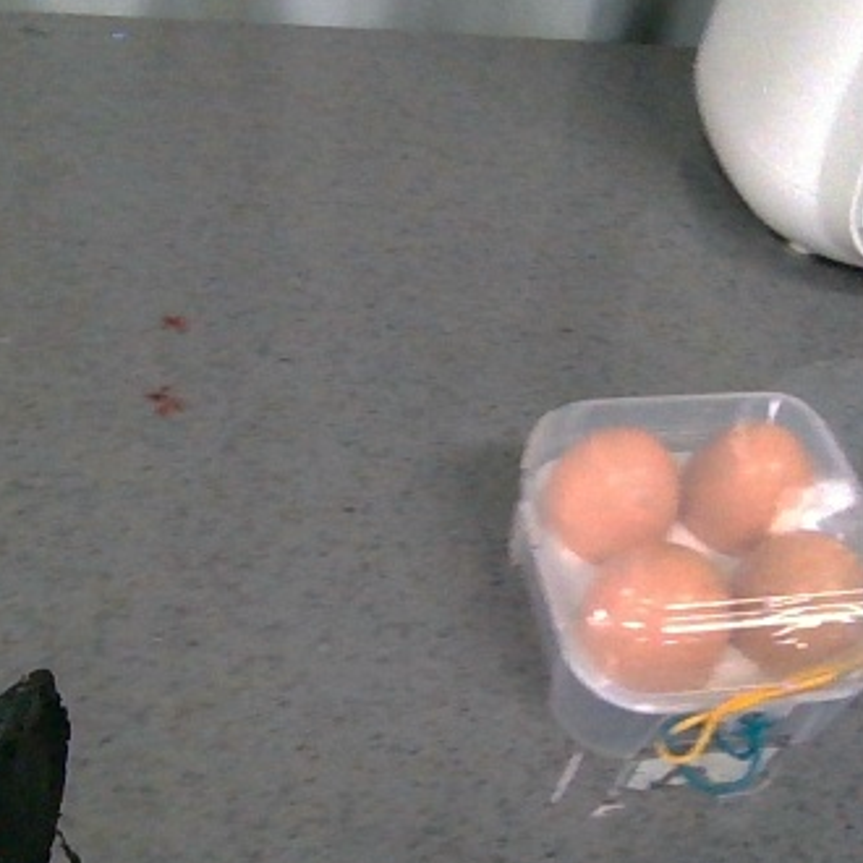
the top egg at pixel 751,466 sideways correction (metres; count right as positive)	+0.10
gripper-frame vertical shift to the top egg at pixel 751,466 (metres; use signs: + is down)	+0.08
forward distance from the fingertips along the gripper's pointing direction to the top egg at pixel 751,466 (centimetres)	20
